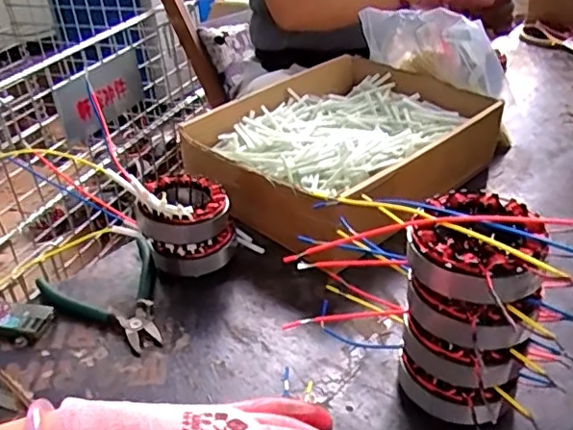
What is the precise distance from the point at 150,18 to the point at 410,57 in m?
0.718

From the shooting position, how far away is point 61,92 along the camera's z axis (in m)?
1.071

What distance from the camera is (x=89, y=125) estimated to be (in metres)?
1.153

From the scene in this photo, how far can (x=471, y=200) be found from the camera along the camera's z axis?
40.8 centimetres

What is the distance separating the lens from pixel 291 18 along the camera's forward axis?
93.2cm

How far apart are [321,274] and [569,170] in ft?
1.211

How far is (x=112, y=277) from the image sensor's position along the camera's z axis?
584 mm

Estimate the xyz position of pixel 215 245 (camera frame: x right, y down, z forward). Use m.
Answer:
(-0.069, 0.030, 0.566)

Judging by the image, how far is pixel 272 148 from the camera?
2.080 feet

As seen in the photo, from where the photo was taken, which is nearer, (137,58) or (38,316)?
(38,316)

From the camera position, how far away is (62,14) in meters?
1.634

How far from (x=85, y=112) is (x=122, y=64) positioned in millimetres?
299

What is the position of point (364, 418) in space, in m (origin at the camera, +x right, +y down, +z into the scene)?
(0.059, 0.154, 0.444)

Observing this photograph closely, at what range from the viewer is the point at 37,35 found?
1.822 meters

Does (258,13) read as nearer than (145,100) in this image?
Yes

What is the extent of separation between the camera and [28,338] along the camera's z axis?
1.701 ft

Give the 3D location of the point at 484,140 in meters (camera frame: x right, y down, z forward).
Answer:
(0.233, -0.087, 0.697)

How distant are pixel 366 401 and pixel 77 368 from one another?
24.2 cm

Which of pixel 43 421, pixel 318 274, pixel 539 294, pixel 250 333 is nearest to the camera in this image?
pixel 43 421

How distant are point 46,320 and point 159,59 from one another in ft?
3.237

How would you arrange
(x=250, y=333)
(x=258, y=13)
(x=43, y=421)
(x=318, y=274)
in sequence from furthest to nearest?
(x=258, y=13)
(x=318, y=274)
(x=250, y=333)
(x=43, y=421)

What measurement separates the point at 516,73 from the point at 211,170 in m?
0.611

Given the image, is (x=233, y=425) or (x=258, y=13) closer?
(x=233, y=425)
